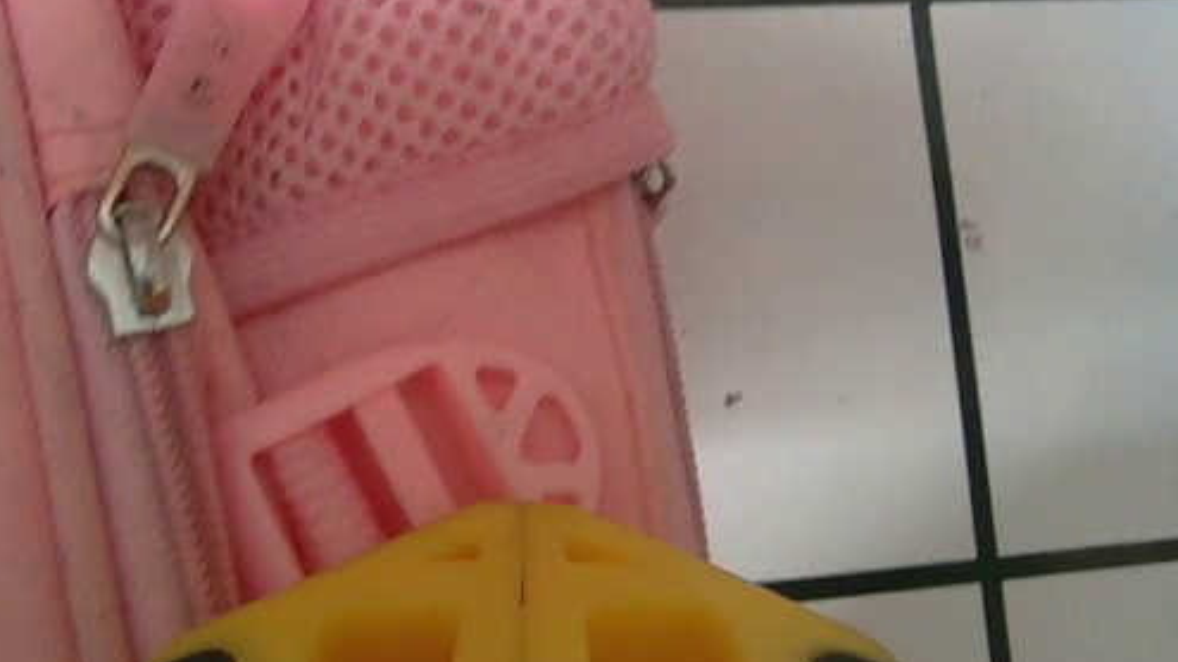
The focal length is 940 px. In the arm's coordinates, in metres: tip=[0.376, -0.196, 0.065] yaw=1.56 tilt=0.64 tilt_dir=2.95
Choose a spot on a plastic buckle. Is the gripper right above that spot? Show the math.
Plastic buckle: at (441, 453)
Spot straight below the gripper: (471, 479)
Offset right in the picture ≈ -0.008 m
Offset up in the picture ≈ 0.009 m
Picture right, in the arm's axes = (cos(yaw), sin(yaw)) = (cos(1.56), sin(1.56)) = (0.011, 1.000)
Picture up, in the arm's axes = (-sin(yaw), cos(yaw)) = (-1.000, 0.011)
Move = offset right × picture right + offset up × picture up = -0.008 × (0.011, 1.000) + 0.009 × (-1.000, 0.011) = (-0.009, -0.008) m
New position = tip + move = (0.376, -0.196) + (-0.009, -0.008) = (0.367, -0.204) m
Distance to move = √((-0.009)² + (-0.008)²) = 0.012 m
Lined up (within 0.02 m)? 0.012 < 0.02, so yes
